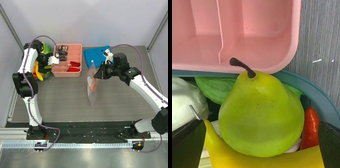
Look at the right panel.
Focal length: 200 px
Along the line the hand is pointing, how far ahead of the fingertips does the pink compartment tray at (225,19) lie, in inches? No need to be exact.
about 3 inches
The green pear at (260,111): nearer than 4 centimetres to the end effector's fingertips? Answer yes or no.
yes
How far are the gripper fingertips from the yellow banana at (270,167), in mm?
about 50 millimetres
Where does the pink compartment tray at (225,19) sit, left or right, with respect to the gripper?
left
